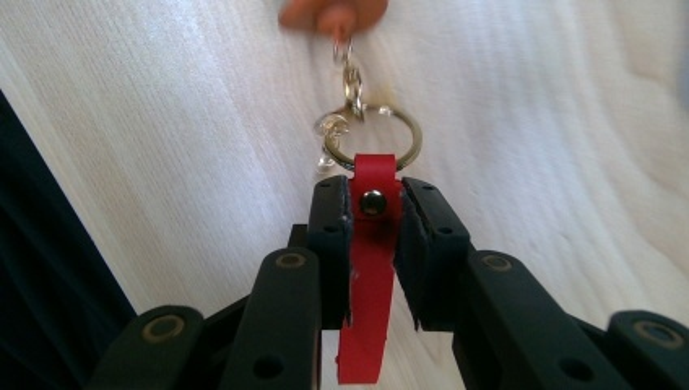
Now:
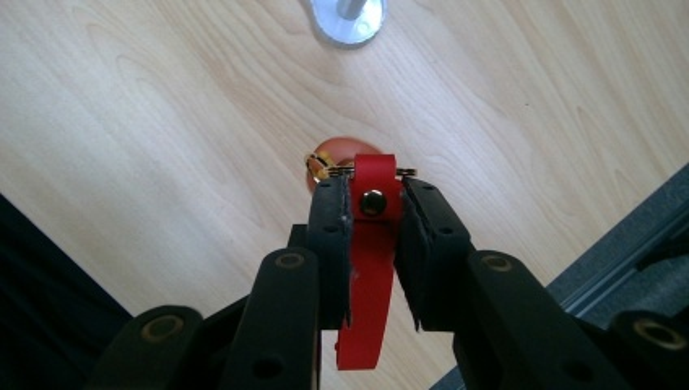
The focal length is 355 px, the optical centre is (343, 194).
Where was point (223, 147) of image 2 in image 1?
hidden
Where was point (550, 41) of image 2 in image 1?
out of view
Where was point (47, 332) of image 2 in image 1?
[77, 374]
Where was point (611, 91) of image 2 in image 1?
out of view
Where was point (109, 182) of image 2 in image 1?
[229, 229]
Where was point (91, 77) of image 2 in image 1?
[260, 49]
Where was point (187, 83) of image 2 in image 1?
[418, 111]
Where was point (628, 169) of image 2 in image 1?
out of view
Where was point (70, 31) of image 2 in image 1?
out of view
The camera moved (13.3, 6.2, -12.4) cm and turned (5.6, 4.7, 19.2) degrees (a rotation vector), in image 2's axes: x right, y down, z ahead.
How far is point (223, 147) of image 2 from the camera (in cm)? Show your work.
Same point in image 1: hidden, so can't triangulate
Estimated depth ≈ 29.2 cm
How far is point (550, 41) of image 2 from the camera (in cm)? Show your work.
Same point in image 1: out of view, so can't triangulate
Estimated depth ≈ 31.6 cm
